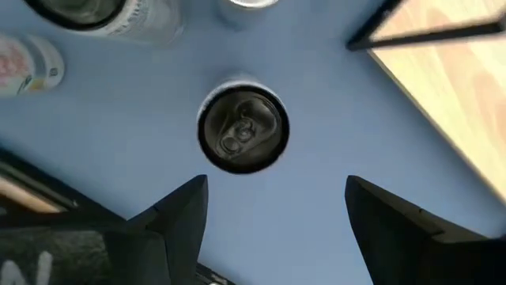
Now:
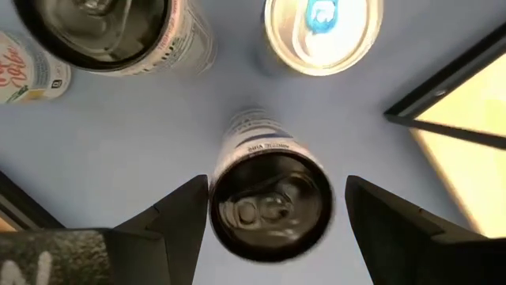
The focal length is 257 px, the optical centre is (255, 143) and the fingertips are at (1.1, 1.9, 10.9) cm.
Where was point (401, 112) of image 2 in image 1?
[361, 38]
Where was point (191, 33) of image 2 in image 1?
out of view
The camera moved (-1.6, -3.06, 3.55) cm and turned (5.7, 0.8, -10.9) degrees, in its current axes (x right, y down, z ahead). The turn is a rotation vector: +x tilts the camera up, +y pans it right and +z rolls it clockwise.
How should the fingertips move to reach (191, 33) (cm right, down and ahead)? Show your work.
In image 1: out of view, so can't triangulate
Depth ~ 12.4 cm
Right of the camera = (x - centre x) * depth / focal length = (191 - 255) * 12.4 / 257 = -3.1 cm
Down from the camera = (y - centre y) * depth / focal length = (33 - 143) * 12.4 / 257 = -5.3 cm
From the fingertips = (right, down, depth) - fingertips = (-3.1, -5.3, 12.4) - (1.1, 1.9, 10.9) = (-4.2, -7.2, 1.5) cm
Between the fingers? no
